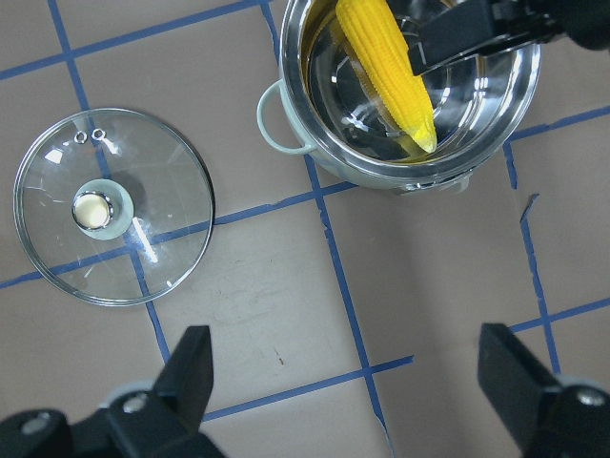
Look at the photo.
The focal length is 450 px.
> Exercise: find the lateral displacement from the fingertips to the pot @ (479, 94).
Right: 0.155 metres
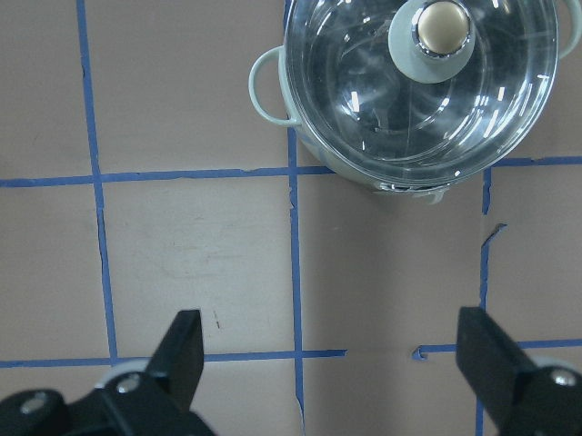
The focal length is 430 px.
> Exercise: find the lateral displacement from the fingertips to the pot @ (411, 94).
Right: 0.096 metres
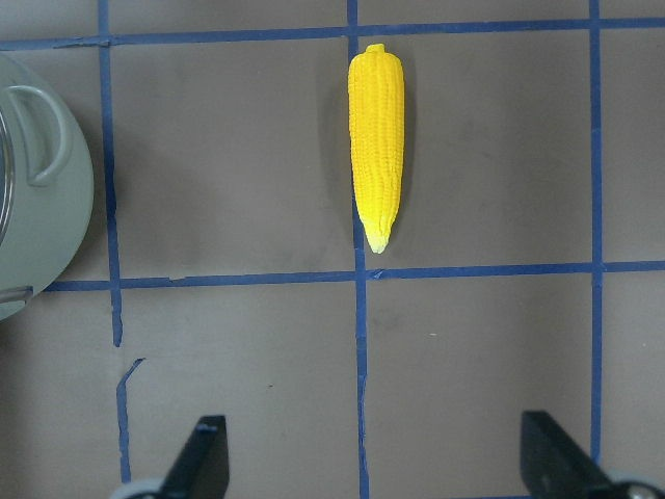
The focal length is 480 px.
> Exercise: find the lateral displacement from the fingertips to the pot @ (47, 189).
Left: 0.239 metres
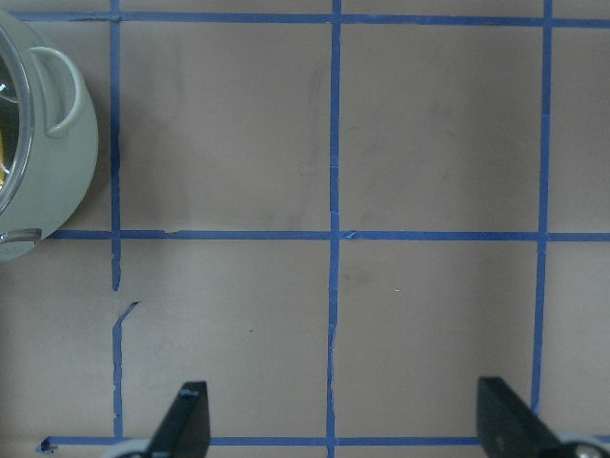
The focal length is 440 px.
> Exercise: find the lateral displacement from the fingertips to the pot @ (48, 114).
Left: 0.227 metres
